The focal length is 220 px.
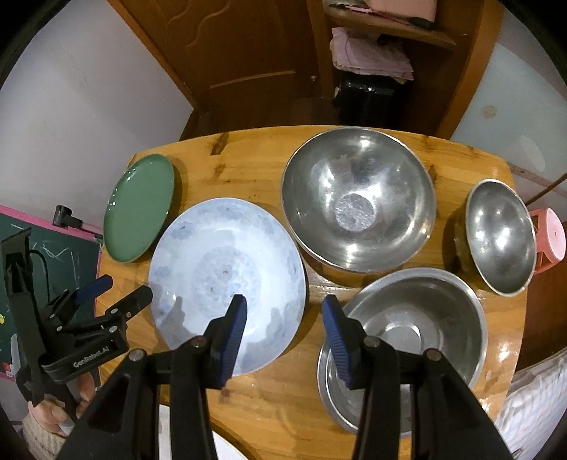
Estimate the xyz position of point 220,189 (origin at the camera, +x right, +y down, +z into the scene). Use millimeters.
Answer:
(-79, -68, 256)

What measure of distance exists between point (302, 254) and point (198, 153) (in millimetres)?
214

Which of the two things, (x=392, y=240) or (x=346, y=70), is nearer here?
(x=392, y=240)

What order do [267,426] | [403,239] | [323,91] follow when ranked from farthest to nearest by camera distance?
1. [323,91]
2. [267,426]
3. [403,239]

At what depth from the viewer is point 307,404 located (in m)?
0.178

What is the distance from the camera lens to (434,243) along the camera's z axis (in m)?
0.187

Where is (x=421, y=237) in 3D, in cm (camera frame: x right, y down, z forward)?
(10.0, -0.4, 13.5)

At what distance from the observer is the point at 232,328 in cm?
9.1

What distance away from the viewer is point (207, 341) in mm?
79

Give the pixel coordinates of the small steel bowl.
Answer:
(501, 237)

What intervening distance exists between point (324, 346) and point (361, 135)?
0.557ft

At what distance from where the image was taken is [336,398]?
13.7 centimetres

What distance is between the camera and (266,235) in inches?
8.36

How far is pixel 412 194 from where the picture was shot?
5.77 inches

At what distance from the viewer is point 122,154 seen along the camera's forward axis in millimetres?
752

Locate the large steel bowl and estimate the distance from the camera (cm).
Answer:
(358, 198), 17.9 cm

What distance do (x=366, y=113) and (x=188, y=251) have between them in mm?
800

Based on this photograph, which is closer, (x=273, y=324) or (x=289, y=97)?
(x=273, y=324)

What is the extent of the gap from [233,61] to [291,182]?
47.14 inches
